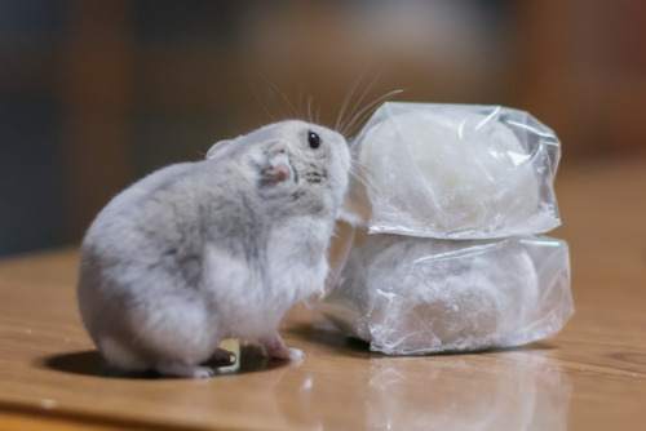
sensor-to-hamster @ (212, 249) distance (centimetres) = 39.4
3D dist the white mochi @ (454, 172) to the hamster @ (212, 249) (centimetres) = 8.8
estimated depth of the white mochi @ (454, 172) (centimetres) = 44.2
